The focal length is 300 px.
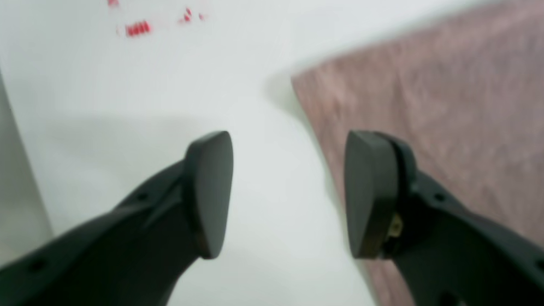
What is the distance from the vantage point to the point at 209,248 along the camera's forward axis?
94 mm

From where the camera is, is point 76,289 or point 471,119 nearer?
point 76,289

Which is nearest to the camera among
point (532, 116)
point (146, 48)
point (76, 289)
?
point (76, 289)

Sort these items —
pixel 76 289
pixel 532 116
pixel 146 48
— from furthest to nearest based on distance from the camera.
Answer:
1. pixel 146 48
2. pixel 532 116
3. pixel 76 289

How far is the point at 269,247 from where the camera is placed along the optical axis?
23.3cm

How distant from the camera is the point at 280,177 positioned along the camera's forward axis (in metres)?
0.219

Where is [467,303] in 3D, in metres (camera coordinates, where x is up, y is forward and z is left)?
(-0.034, 0.061, -0.044)

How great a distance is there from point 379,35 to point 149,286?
17.4 cm

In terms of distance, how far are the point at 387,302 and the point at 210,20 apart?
0.781 ft

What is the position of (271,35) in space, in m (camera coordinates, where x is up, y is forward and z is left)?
(0.078, 0.202, 0.000)

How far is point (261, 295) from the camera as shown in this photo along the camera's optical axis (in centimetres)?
24.4

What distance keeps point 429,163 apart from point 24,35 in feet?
1.167

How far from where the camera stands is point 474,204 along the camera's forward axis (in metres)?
0.171

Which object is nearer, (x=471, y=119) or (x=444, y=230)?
(x=444, y=230)

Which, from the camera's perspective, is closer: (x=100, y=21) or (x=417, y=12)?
(x=417, y=12)

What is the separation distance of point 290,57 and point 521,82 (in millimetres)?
135

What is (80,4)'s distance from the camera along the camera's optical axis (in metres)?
0.258

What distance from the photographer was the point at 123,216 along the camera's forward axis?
72 millimetres

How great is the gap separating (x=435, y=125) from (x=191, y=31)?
0.179 metres

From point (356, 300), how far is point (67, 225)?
291 millimetres

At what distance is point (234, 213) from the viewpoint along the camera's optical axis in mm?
239

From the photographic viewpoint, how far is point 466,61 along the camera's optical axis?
162 millimetres

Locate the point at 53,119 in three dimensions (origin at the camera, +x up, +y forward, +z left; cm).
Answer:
(3.0, 29.5, 20.3)
